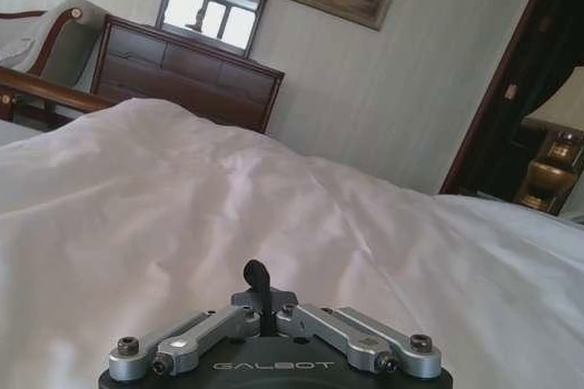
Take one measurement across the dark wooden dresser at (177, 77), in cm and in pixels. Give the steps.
Physical size ≈ 114.0 cm
Edges: (99, 54), (273, 105)
Size in pixels = √((273 - 99)² + (105 - 54)²) = 181 px
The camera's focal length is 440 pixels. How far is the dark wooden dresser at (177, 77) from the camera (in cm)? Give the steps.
Distance from the camera = focal length × physical size / size in pixels = 440 × 114.0 / 181 = 277.1 cm
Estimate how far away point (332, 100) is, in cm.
334.6
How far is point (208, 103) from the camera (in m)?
2.831
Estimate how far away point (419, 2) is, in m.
3.166
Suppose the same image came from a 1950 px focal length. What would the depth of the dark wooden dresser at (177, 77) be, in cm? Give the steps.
Distance from the camera = focal length × physical size / size in pixels = 1950 × 114.0 / 181 = 1228.2 cm
